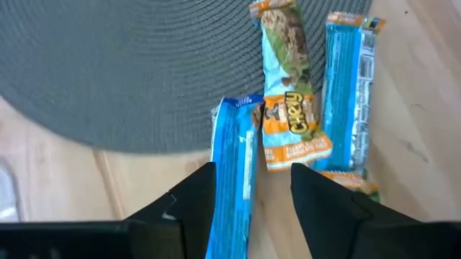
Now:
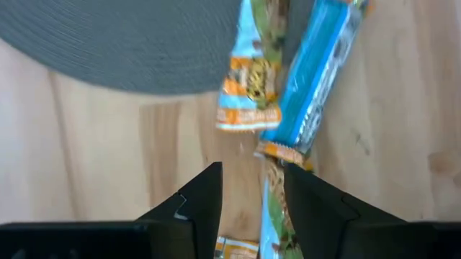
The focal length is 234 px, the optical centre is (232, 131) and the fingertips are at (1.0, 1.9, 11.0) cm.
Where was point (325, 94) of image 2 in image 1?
[365, 111]
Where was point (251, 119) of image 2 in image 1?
[300, 152]
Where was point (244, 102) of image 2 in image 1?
[288, 137]
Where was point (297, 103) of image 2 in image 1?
[340, 127]
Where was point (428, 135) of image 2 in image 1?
out of view
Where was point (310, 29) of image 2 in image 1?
[330, 55]
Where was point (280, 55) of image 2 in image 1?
[310, 86]
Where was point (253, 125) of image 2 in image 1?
[304, 158]
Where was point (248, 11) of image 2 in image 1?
[272, 54]
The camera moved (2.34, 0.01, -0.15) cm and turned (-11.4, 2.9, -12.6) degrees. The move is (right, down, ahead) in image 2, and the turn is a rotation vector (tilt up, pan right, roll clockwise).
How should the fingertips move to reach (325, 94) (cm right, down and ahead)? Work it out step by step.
Match in image 1: (365, 111)
Lens distortion: small
Corrected for the turn = (365, 111) rotated by (11.4, -2.9, 12.6) degrees = (359, 93)
Parallax in x = 359 − 325 = 34 px
Pixels from centre = 359 − 232 = 127 px
Depth = (focal length × move right − pixels from centre × move ahead) / parallax = (234 × 2.34 − 127 × (-0.15)) / 34 = (547.56 − (-19.05)) / 34 = 566.61 / 34 = 16.7 cm
Right of the camera = (x − centre x) × depth / focal length = (325 − 232) × 16.7 / 234 = 6.6 cm
Down from the camera = (y − centre y) × depth / focal length = (94 − 131) × 16.7 / 234 = -2.6 cm
Offset = (right, down, depth) − fingertips = (6.6, -2.6, 16.7) − (1.0, 1.9, 11.0) = (5.6, -4.5, 5.7) cm
Is that point where the fingertips would close? no
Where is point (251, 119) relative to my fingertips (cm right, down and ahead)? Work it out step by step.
Match in image 1: (300, 152)
Lens distortion: small
Corrected for the turn = (300, 152) rotated by (11.4, -2.9, 12.6) degrees = (286, 119)
Parallax in x = 286 − 251 = 35 px
Pixels from centre = 286 − 232 = 54 px
Depth = (focal length × move right − pixels from centre × move ahead) / parallax = (234 × 2.34 − 54 × (-0.15)) / 35 = (547.56 − (-8.1)) / 35 = 555.66 / 35 = 15.9 cm
Right of the camera = (x − centre x) × depth / focal length = (251 − 232) × 15.9 / 234 = 1.3 cm
Down from the camera = (y − centre y) × depth / focal length = (119 − 131) × 15.9 / 234 = -0.8 cm
Offset = (right, down, depth) − fingertips = (1.3, -0.8, 15.9) − (1.0, 1.9, 11.0) = (0.3, -2.7, 4.9) cm
Is that point where the fingertips would close? no
